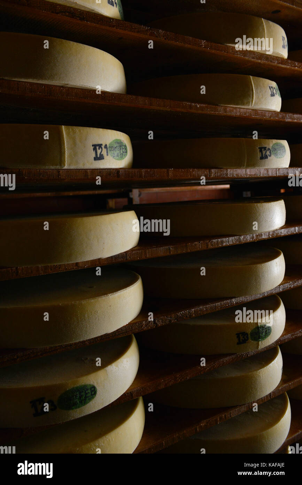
Depth reading at the green oval stamp seen at 77,397 in m? No need to be exact.
1.5

Which is the far one, point 51,308 or the cheese wheel seen at 213,153?
cheese wheel seen at 213,153

How far away from the viewer does point 74,86 sit in m? No need to be exact.
1.5

Camera distance of point 106,330 in m? No need to be exact.
1.5

Camera-to-point 221,93 range in m? No need to be exact.
1.7

how far the cheese wheel seen at 213,153 from the green oval stamp seen at 77,397
In m, please. No need to be exact.
0.8

